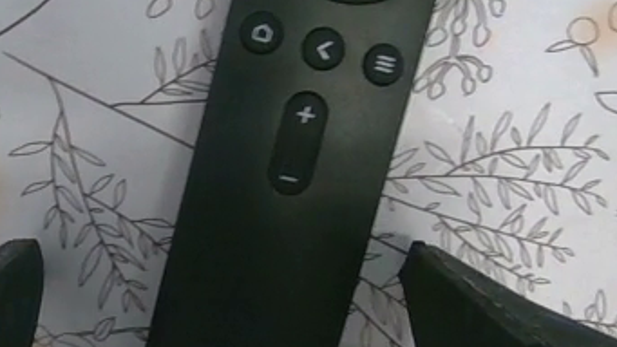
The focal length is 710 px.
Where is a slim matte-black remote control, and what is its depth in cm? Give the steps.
Position in the image: (303, 123)
Edge pixels: (215, 80), (397, 128)
Apparent size = √((397 − 215)² + (128 − 80)²) = 188 px
Actual size ≈ 3.6 cm
Distance = focal length × actual size / apparent size = 710 × 3.6 / 188 = 13.6 cm
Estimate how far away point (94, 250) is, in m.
0.15
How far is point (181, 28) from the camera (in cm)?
14.6
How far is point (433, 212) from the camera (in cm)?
15.1
